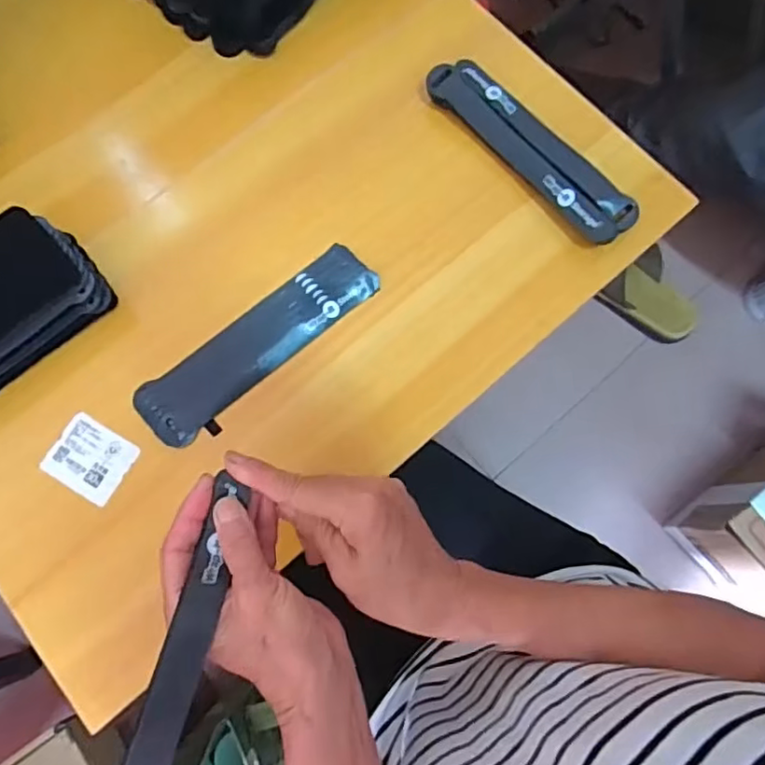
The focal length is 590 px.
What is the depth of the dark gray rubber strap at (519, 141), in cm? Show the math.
Edges: (433, 68), (623, 233)
True span: about 20.2 cm
Apparent span = sqrt((623 - 433)^2 + (233 - 68)^2) = 252 px
Distance from the camera = focal length * true span / apparent span = 590 * 20.2 / 252 = 47.3 cm
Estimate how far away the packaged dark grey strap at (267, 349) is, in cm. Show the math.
Edges: (151, 430), (371, 269)
True span: about 20.8 cm
Apparent span = sqrt((371 - 151)^2 + (430 - 269)^2) = 273 px
Distance from the camera = focal length * true span / apparent span = 590 * 20.8 / 273 = 45.0 cm
